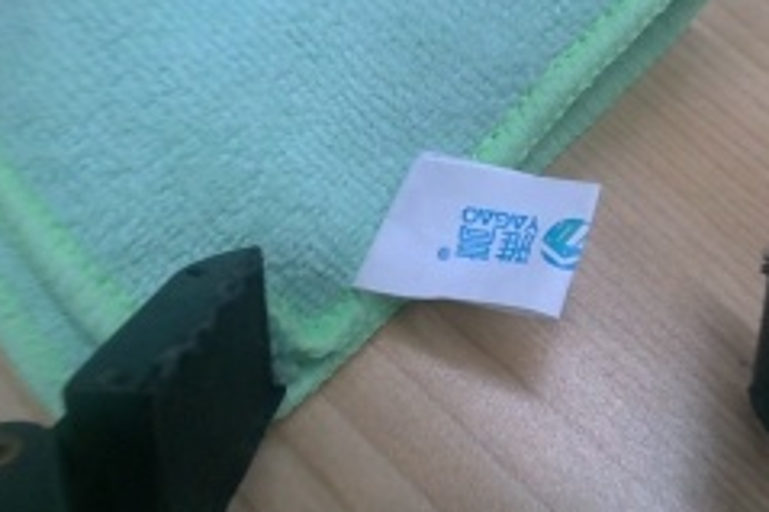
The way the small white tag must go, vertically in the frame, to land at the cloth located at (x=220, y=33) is up.
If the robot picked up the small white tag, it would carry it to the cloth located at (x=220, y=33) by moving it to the left in the frame.
